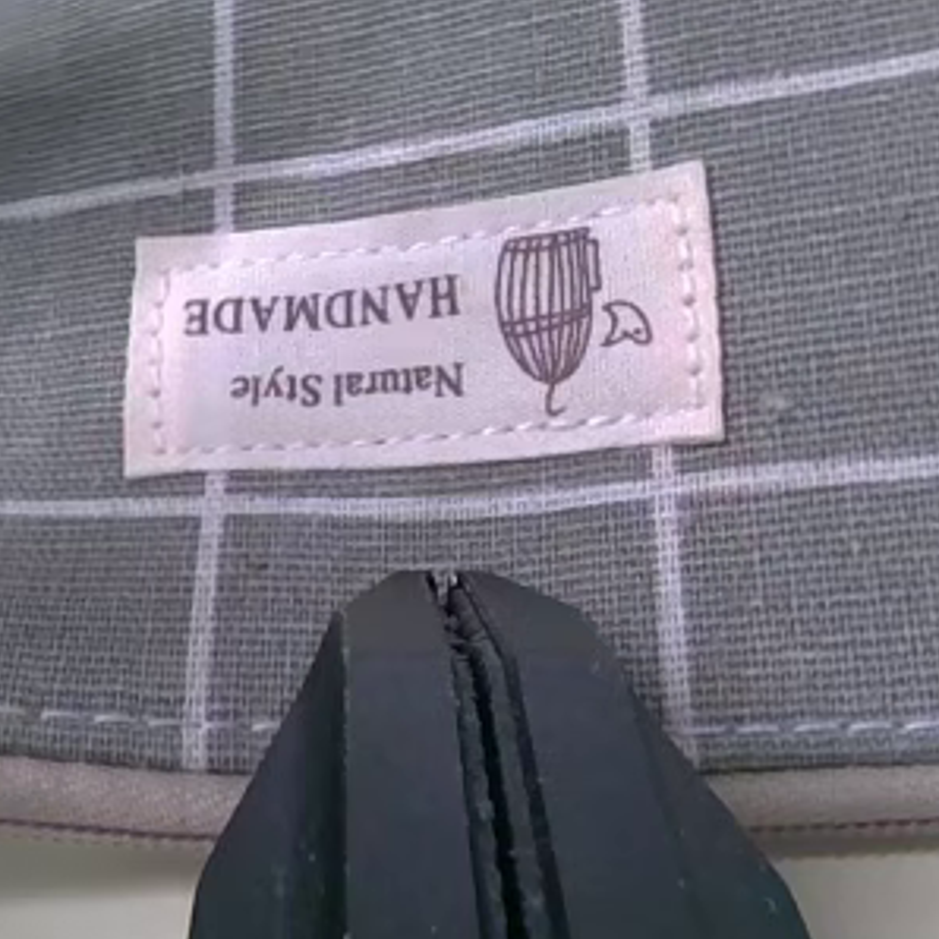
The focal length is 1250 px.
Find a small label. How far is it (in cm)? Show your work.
Pixel: (537, 326)
Edges: (131, 360), (714, 300)
Size in the image = √((714 − 131)² + (360 − 300)²) = 586 px
Actual size ≈ 5.1 cm
Distance from the camera = focal length × actual size ÷ size in the image = 1250 × 5.1 ÷ 586 = 10.9 cm
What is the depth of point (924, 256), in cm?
9.6
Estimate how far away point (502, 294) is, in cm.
10.6
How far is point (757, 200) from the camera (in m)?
0.102
